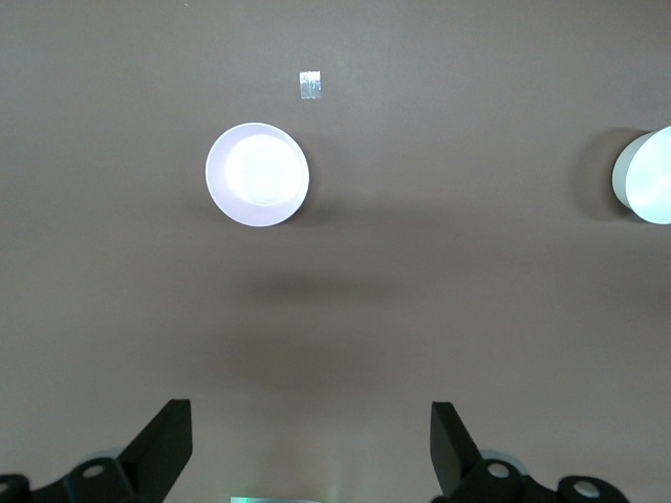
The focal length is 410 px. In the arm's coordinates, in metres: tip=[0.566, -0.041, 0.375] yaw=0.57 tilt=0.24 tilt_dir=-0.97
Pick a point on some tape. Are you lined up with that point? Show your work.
Tape: at (310, 85)
Where the gripper would land: (327, 208)
Error right in the picture ≈ -0.017 m
Error up in the picture ≈ 0.150 m
Picture right, in the arm's axes = (cos(yaw), sin(yaw)) = (cos(0.57), sin(0.57)) = (0.842, 0.540)
Picture up, in the arm's axes = (-sin(yaw), cos(yaw)) = (-0.540, 0.842)
Move = error right * picture right + error up * picture up = -0.017 * (0.842, 0.540) + 0.150 * (-0.540, 0.842) = (-0.095, 0.117) m
New position = tip + move = (0.566, -0.041) + (-0.095, 0.117) = (0.471, 0.076) m
Length of the move = sqrt((-0.095)^2 + 0.117^2) = 0.151 m
Lined up (within 0.02 m)? 0.151 >= 0.02, so no
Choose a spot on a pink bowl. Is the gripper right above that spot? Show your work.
Pink bowl: at (257, 175)
Where the gripper would land: (327, 208)
Error right in the picture ≈ -0.088 m
Error up in the picture ≈ 0.044 m
Picture right, in the arm's axes = (cos(yaw), sin(yaw)) = (cos(0.57), sin(0.57)) = (0.842, 0.540)
Picture up, in the arm's axes = (-sin(yaw), cos(yaw)) = (-0.540, 0.842)
Move = error right * picture right + error up * picture up = -0.088 * (0.842, 0.540) + 0.044 * (-0.540, 0.842) = (-0.098, -0.010) m
New position = tip + move = (0.566, -0.041) + (-0.098, -0.010) = (0.468, -0.051) m
Length of the move = sqrt((-0.098)^2 + (-0.010)^2) = 0.099 m
Lined up (within 0.02 m)? 0.099 >= 0.02, so no
